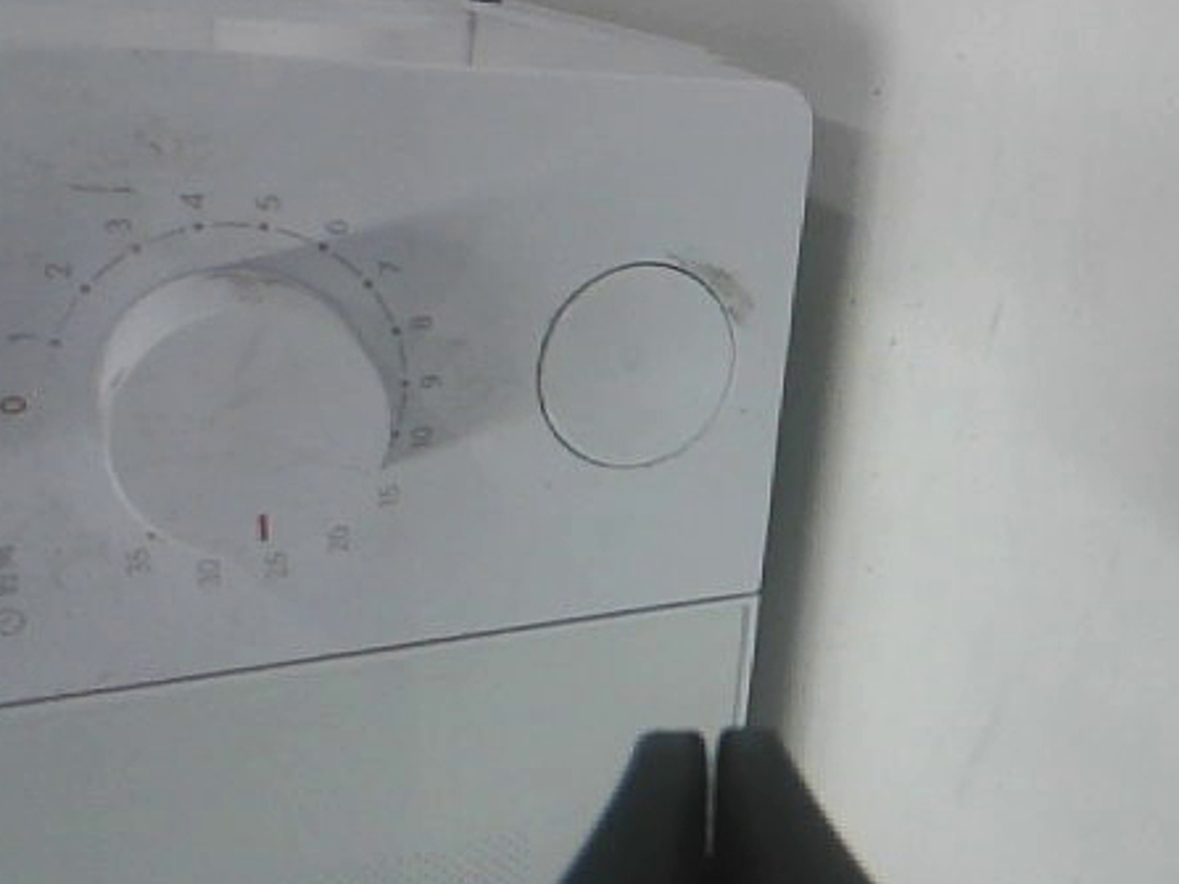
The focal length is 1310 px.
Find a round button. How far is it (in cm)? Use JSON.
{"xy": [634, 365], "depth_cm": 21.7}
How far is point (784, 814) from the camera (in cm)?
9.9
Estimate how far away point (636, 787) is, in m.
0.104
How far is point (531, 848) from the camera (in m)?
0.247
